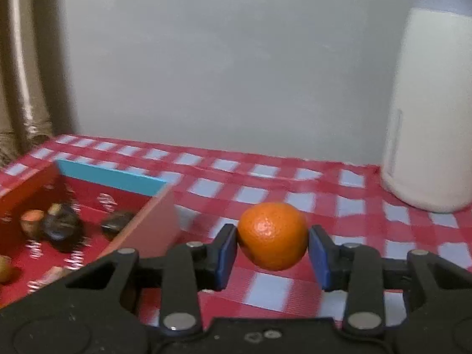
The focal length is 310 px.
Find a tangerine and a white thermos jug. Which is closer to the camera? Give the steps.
Tangerine: pixel (273, 230), depth ≈ 12.2 cm
White thermos jug: pixel (460, 51), depth ≈ 24.1 cm
Depths: 12.2 < 24.1
Answer: tangerine
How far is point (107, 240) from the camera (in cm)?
26.9
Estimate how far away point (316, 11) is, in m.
0.386
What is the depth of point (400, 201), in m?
0.334
